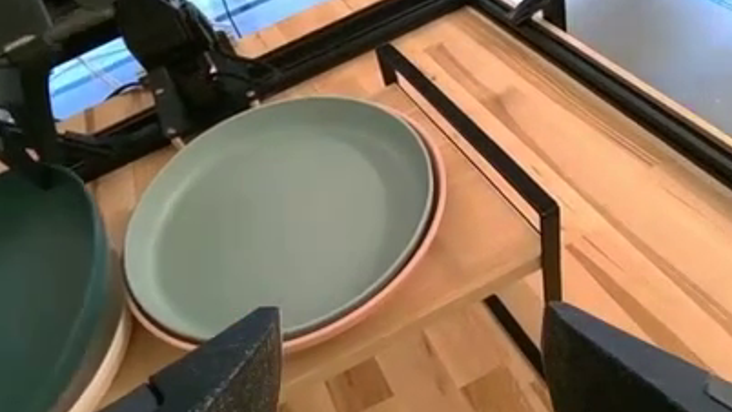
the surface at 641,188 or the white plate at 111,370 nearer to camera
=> white plate at 111,370
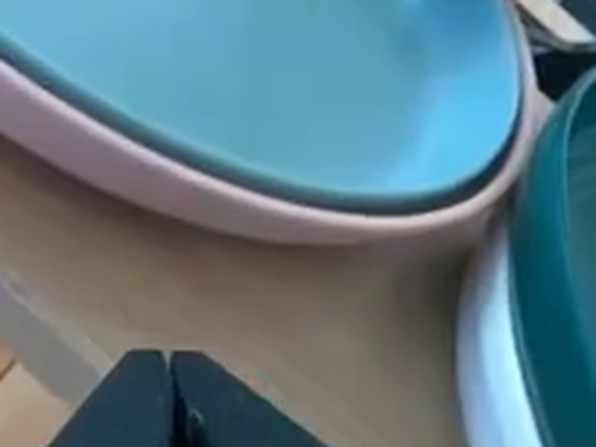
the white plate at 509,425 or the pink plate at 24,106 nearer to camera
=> pink plate
